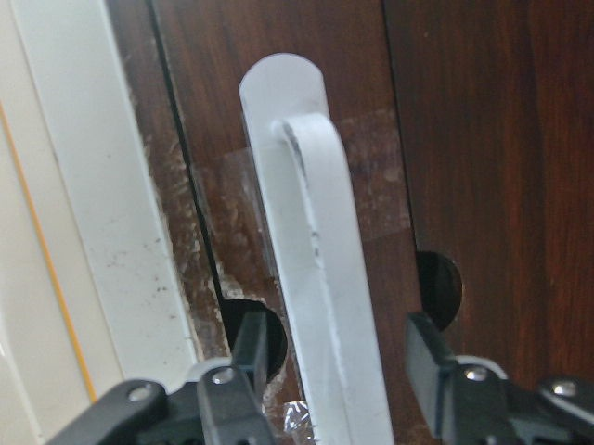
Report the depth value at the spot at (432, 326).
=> around 13.5 cm
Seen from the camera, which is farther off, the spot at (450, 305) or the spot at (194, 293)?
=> the spot at (450, 305)
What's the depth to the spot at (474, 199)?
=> around 18.2 cm
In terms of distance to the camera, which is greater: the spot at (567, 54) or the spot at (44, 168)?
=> the spot at (567, 54)
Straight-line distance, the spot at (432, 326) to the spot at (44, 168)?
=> around 13.6 cm
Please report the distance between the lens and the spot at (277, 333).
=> around 16.7 cm
